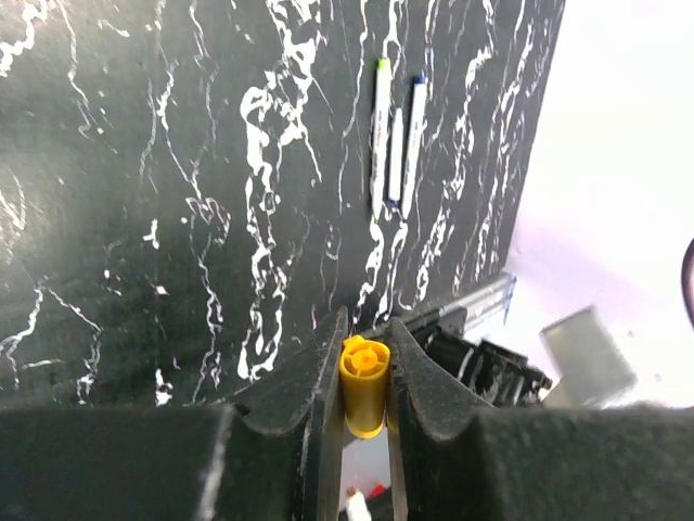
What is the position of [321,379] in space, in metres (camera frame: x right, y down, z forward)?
(-0.005, 0.023, 0.092)

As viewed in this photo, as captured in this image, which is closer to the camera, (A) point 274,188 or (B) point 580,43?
(A) point 274,188

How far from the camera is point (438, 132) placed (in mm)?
468

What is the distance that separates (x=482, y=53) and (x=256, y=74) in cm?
30.4

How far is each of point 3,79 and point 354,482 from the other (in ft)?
1.68

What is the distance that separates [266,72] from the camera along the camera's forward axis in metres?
0.29

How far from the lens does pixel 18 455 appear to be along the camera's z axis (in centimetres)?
3.3

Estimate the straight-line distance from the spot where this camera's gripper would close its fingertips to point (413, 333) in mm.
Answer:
415

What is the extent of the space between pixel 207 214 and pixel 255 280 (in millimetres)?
66

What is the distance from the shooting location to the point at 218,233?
0.30 metres

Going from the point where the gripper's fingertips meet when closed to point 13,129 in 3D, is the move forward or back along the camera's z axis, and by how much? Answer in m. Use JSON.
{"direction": "forward", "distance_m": 0.053}

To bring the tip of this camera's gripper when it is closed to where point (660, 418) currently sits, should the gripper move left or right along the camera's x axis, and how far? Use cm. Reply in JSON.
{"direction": "right", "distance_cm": 1.7}

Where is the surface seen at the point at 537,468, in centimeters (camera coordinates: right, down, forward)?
(1.3, 1.4, 3.0)

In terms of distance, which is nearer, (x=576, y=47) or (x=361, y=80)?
(x=361, y=80)

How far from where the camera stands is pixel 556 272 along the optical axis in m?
0.74

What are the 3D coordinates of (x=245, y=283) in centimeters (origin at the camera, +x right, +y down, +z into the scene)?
(-7.0, 1.6, 32.8)

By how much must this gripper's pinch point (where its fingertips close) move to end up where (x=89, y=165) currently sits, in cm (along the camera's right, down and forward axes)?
(-12.8, -6.5, 7.9)

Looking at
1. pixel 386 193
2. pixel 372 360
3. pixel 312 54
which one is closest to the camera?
pixel 372 360

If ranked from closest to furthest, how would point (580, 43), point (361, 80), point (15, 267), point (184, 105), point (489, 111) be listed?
point (15, 267) → point (184, 105) → point (361, 80) → point (489, 111) → point (580, 43)

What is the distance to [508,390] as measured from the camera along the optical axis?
19.07 inches

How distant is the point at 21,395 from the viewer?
235 millimetres

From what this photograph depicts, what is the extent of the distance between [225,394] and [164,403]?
0.05m

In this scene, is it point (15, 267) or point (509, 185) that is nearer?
point (15, 267)

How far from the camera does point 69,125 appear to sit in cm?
21.7

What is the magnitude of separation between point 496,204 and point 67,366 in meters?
0.55

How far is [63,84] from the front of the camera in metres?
0.21
